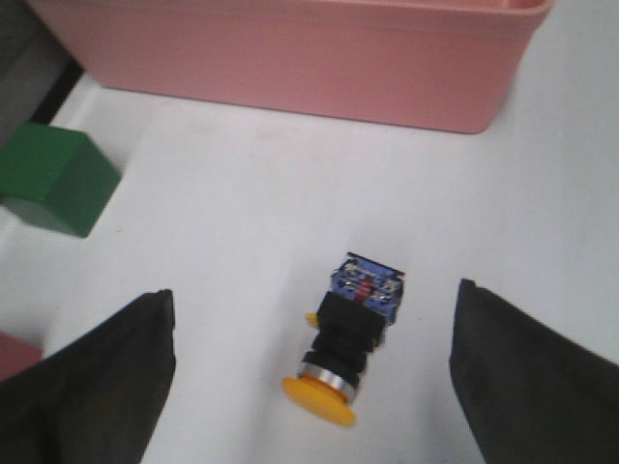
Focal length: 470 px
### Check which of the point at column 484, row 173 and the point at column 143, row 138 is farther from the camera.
the point at column 143, row 138

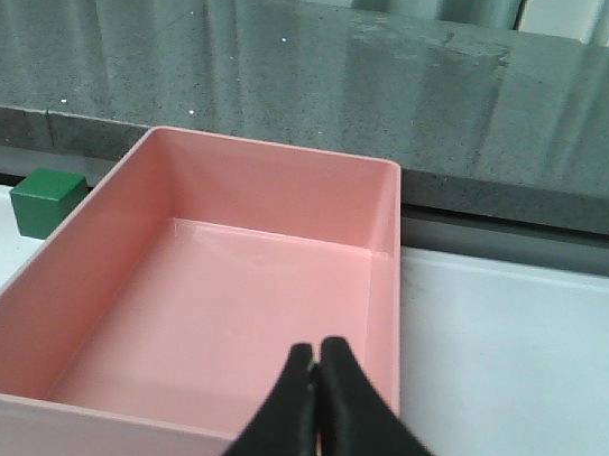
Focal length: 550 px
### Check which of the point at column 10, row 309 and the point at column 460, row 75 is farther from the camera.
the point at column 460, row 75

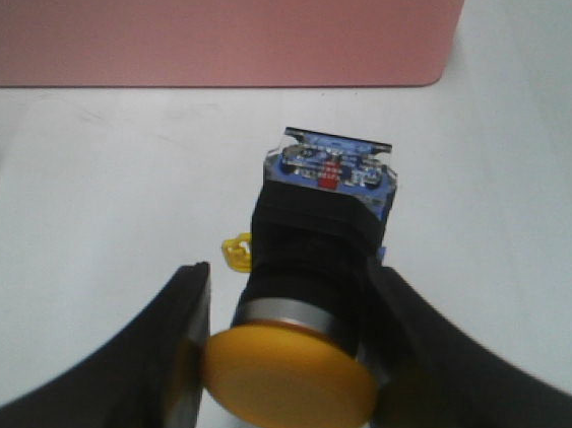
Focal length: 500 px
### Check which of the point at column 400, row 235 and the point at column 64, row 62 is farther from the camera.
the point at column 64, row 62

